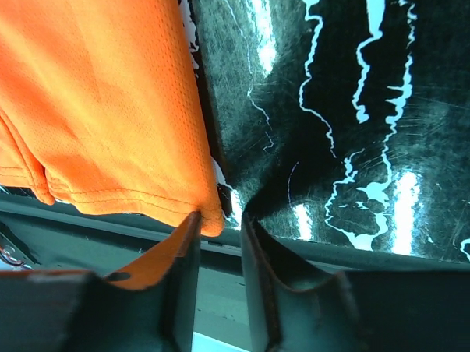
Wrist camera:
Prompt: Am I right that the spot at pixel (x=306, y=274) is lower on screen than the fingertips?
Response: yes

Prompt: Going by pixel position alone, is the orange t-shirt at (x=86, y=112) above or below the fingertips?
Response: above

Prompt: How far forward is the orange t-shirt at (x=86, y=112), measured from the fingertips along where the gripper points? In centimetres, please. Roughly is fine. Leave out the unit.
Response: 3

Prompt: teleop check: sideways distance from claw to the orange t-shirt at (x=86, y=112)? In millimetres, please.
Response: left: 62

